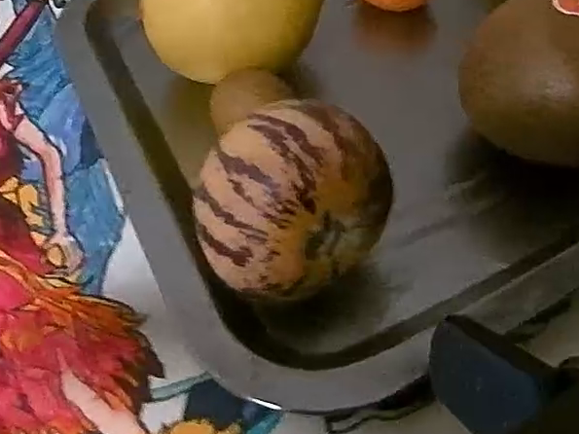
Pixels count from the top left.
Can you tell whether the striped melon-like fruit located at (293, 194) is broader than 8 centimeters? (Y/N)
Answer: N
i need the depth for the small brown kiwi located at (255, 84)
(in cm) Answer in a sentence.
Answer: The depth of the small brown kiwi located at (255, 84) is 22.0 centimeters.
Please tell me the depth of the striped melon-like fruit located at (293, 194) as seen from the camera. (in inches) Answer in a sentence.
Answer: In this image, the depth of the striped melon-like fruit located at (293, 194) is roughly 6.5 inches.
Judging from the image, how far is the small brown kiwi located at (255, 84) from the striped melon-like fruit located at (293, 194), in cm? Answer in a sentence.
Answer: From the small brown kiwi located at (255, 84) to the striped melon-like fruit located at (293, 194) it is 6.4 centimeters.
